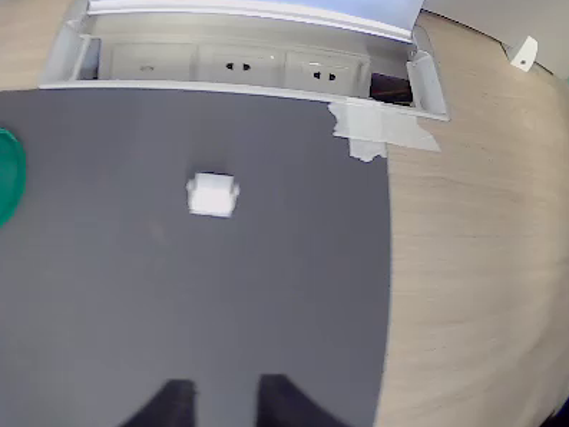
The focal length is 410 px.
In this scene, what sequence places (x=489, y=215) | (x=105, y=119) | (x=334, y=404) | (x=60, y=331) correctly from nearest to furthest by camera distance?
(x=60, y=331)
(x=334, y=404)
(x=105, y=119)
(x=489, y=215)

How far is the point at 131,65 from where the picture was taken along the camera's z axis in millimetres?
377

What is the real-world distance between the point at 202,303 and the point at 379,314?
0.12 meters

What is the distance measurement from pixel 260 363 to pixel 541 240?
30.0 centimetres

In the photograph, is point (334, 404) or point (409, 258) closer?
point (334, 404)

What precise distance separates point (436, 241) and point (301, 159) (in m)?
0.12

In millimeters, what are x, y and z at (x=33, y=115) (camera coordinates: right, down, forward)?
(-190, -72, 251)

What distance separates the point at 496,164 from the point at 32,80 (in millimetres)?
416

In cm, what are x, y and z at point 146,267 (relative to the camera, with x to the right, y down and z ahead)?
(-8.4, 3.5, 24.0)

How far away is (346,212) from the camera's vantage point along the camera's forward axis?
0.900 feet

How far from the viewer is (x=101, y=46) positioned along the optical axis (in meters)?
0.36

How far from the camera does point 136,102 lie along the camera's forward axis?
26.9cm

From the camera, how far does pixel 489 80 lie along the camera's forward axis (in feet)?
1.14

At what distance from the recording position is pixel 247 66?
40.1 centimetres

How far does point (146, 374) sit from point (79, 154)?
0.16m

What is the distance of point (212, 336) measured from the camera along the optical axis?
0.775ft

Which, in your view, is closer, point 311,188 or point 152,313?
point 152,313

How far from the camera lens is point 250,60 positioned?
0.39m

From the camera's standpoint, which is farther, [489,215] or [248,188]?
[489,215]

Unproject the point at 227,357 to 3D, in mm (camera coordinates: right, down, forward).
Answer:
(-33, 90, 234)

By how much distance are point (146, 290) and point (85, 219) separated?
0.204 ft

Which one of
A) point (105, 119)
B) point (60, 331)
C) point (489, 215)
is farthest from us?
point (489, 215)

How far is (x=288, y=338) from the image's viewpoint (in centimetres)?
24.4
